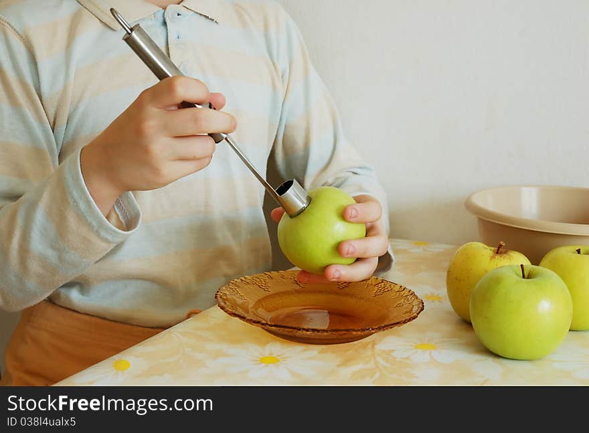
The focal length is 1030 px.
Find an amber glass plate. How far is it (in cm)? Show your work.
Position in the image: (317, 306)
Endpoints: (217, 300), (422, 310)
Size in pixels = sqrt((422 - 217)^2 + (310 - 300)^2) = 205 px
Physical size: about 16.4 cm
Depth = focal length * physical size / size in pixels = 1030 * 16.4 / 205 = 82.4 cm
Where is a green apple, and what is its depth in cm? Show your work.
Position in the image: (521, 311)
Endpoints: (470, 308), (571, 314)
Size in pixels = sqrt((571 - 470)^2 + (314 - 308)^2) = 101 px
Physical size: about 7.2 cm
Depth = focal length * physical size / size in pixels = 1030 * 7.2 / 101 = 73.4 cm
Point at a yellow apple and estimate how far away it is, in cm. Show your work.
Position in the image: (474, 271)
Endpoints: (448, 297), (504, 243)
Size in pixels = sqrt((504 - 448)^2 + (297 - 243)^2) = 78 px
Physical size: about 6.1 cm
Depth = focal length * physical size / size in pixels = 1030 * 6.1 / 78 = 80.6 cm
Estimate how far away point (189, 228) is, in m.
0.97
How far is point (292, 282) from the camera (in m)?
0.87
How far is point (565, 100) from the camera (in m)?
0.98
